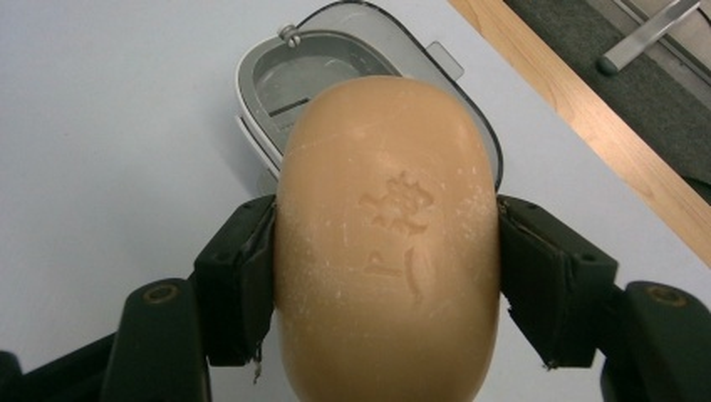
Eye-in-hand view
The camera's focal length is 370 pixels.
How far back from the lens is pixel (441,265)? 7.7 cm
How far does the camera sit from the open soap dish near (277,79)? 17.7 cm
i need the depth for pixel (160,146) 19.6 cm
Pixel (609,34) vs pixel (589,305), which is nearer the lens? pixel (589,305)
